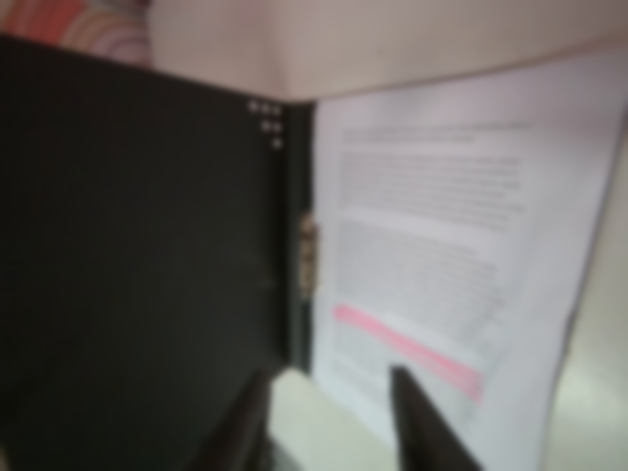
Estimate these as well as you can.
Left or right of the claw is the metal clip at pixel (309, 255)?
Should be left.
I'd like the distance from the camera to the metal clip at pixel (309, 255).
That's 30.6 centimetres.
